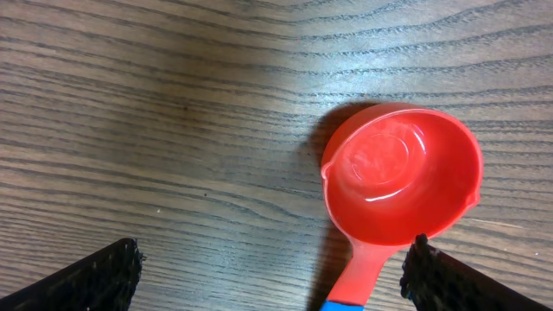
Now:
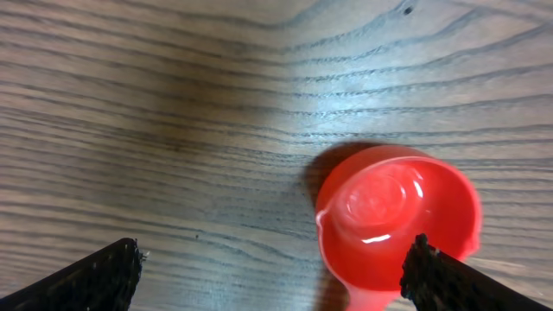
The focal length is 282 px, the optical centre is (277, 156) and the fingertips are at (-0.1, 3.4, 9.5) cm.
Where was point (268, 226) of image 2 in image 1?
[274, 185]
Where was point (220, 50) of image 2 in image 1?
[228, 7]
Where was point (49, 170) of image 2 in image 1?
[63, 129]
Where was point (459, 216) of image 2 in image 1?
[461, 171]
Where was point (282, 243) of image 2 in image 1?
[289, 202]
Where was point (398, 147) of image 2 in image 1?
[404, 105]
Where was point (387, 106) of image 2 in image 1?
[393, 66]
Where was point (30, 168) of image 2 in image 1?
[44, 126]
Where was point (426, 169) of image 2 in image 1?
[430, 124]
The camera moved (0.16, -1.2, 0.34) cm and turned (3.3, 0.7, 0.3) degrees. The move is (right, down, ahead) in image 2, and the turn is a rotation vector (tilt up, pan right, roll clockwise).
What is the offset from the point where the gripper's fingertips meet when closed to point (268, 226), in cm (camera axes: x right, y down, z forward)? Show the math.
Match in image 1: (274, 185)
Lens distortion: small
Without the rotation = (274, 185) rotated by (-3.3, -0.7, -0.3) degrees = (271, 202)
Parallax in y = 202 − 226 = -24 px
Pixels from centre = 202 − 156 = 46 px
Depth = (focal length × move down − pixels from centre × move ahead) ÷ parallax = (282 × (-1.2) − 46 × 0.34) ÷ (-24) = (-338.4 − 15.64) ÷ (-24) = -354.04 ÷ (-24) = 14.8 cm
Right of the camera = (x − centre x) × depth ÷ focal length = (268 − 277) × 14.8 ÷ 282 = -0.5 cm
Down from the camera = (y − centre y) × depth ÷ focal length = (226 − 156) × 14.8 ÷ 282 = 3.7 cm
From the fingertips = (right, down, depth) − fingertips = (-0.5, 3.7, 14.8) − (-0.1, 3.4, 9.5) = (-0.4, 0.3, 5.3) cm
Between the fingers? no
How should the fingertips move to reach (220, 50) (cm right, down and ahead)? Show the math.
Match in image 1: (228, 7)
Lens distortion: small
Without the rotation = (228, 7) rotated by (-3.3, -0.7, -0.3) degrees = (225, 27)
Parallax in y = 27 − 50 = -23 px
Pixels from centre = 27 − 156 = -129 px
Depth = (focal length × move down − pixels from centre × move ahead) ÷ parallax = (282 × (-1.2) − (-129) × 0.34) ÷ (-23) = (-338.4 − (-43.86)) ÷ (-23) = -294.54 ÷ (-23) = 12.8 cm
Right of the camera = (x − centre x) × depth ÷ focal length = (220 − 277) × 12.8 ÷ 282 = -2.6 cm
Down from the camera = (y − centre y) × depth ÷ focal length = (50 − 156) × 12.8 ÷ 282 = -4.8 cm
From the fingertips = (right, down, depth) − fingertips = (-2.6, -4.8, 12.8) − (-0.1, 3.4, 9.5) = (-2.5, -8.2, 3.3) cm
Between the fingers? no
